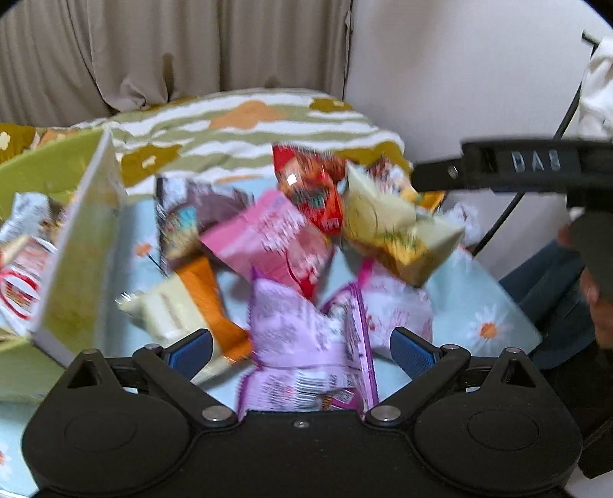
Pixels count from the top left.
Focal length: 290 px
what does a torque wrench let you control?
How tightly a fastener is turned

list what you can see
Pink, purple, red, orange and cream packets, a green box, a daisy-print cloth, a striped floral fabric, a curtain, a black gripper with blue pads and part of another robot arm.

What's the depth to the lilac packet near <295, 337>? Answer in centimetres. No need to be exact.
The depth of the lilac packet near <295, 337> is 18cm.

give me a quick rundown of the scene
A black gripper with blue pads is pointed at a loose pile of crinkly snack-style packets on a light blue daisy-print cloth. A green box with more packets in it is on the left, and part of another robot arm shows on the right. Behind the pile are a striped floral fabric and a grey-beige curtain.

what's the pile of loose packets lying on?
The loose packets are lying on a light blue cloth with a daisy print.

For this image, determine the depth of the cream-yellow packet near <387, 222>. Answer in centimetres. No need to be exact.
The cream-yellow packet near <387, 222> has a depth from the camera of 23cm.

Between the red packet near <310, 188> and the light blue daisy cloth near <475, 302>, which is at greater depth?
From the camera's viewpoint, the farther of the red packet near <310, 188> and the light blue daisy cloth near <475, 302> is the red packet.

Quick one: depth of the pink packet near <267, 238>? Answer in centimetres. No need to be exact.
The depth of the pink packet near <267, 238> is 24cm.

